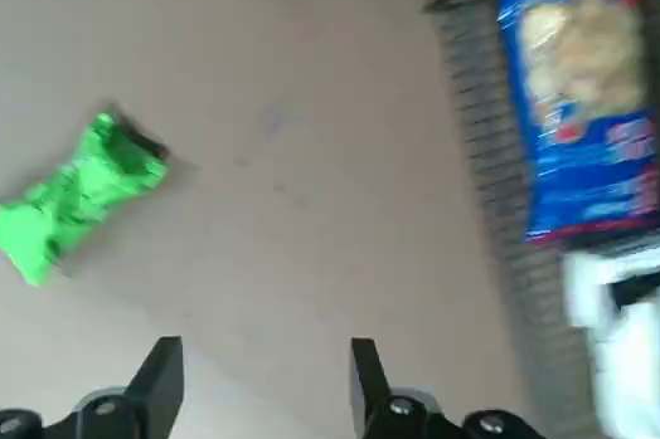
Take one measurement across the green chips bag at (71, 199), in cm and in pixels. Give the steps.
Physical size ≈ 12.2 cm
Opposite edges: (9, 256), (143, 136)
Apparent size = √((143 - 9)² + (256 - 136)²) = 180 px
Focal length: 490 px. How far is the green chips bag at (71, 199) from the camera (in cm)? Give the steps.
Distance = focal length · physical size / apparent size = 490 · 12.2 / 180 = 33.2 cm
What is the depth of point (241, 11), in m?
0.37
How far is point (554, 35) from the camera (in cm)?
35.3
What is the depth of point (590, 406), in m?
0.41
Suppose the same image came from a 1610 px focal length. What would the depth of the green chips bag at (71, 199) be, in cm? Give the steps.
Distance = focal length · physical size / apparent size = 1610 · 12.2 / 180 = 109.1 cm
